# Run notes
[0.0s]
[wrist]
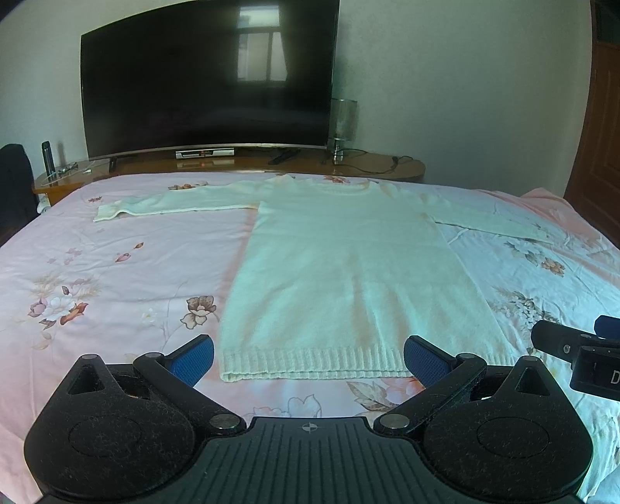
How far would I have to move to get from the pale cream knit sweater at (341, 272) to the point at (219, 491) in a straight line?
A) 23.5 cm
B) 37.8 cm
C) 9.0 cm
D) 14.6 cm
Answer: B)
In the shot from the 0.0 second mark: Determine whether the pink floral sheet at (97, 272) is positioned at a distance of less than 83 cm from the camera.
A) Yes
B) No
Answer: A)
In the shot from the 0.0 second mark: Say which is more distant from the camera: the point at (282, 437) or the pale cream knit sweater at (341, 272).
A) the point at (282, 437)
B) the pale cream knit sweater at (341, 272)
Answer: B)
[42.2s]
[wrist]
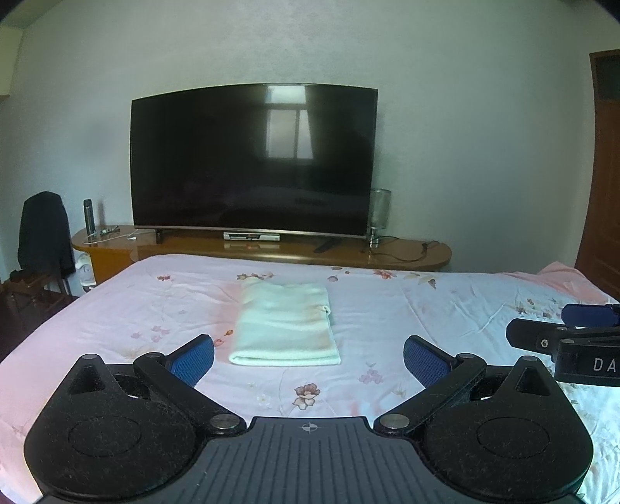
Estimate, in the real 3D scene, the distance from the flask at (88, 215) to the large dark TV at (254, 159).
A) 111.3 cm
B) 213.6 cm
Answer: A)
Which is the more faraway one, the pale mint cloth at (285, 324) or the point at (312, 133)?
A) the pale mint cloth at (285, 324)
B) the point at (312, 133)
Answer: B)
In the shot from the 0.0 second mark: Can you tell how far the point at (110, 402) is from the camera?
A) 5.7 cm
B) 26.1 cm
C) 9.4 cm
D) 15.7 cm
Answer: A)
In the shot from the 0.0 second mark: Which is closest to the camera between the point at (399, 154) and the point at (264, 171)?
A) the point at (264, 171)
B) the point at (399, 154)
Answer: A)
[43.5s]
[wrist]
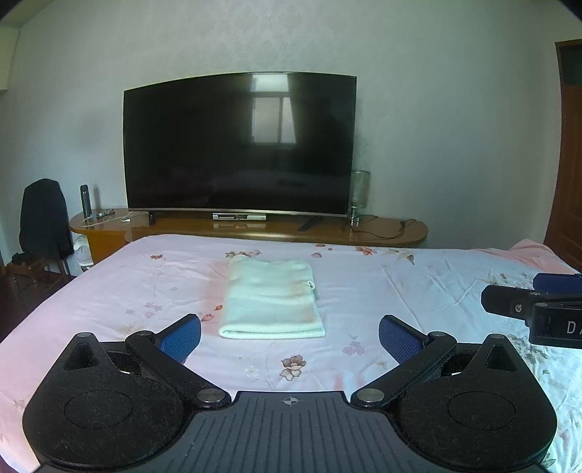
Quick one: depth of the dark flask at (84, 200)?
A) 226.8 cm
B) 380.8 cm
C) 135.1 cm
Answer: C)
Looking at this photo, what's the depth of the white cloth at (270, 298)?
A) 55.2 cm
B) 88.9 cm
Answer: A)
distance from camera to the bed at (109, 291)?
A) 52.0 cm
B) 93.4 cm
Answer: A)
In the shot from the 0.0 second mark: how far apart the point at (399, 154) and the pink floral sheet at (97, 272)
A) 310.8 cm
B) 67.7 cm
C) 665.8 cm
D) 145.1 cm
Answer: D)
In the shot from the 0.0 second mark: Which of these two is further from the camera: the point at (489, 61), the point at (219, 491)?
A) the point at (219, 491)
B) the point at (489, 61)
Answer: B)
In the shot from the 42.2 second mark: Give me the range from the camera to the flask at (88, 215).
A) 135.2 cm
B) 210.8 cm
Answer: A)
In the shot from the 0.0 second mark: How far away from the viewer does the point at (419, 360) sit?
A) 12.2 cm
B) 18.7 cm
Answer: A)
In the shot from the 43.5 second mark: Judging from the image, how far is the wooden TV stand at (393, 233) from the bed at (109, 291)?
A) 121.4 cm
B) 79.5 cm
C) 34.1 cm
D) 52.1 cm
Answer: A)
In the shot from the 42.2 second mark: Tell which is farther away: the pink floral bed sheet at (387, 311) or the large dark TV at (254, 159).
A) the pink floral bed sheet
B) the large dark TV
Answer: B)
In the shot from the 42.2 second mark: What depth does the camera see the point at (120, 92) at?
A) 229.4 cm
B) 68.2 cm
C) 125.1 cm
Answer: C)
